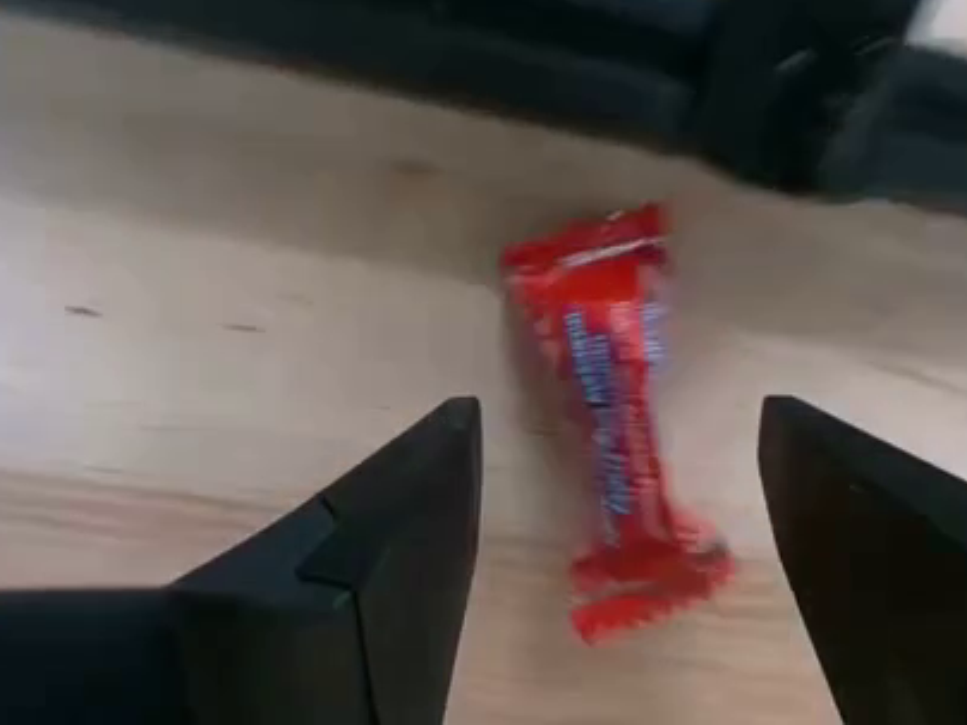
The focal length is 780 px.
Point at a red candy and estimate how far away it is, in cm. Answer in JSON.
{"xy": [582, 273], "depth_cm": 11.7}
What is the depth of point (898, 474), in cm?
7.9
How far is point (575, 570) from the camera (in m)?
0.124
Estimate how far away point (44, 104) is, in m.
0.114
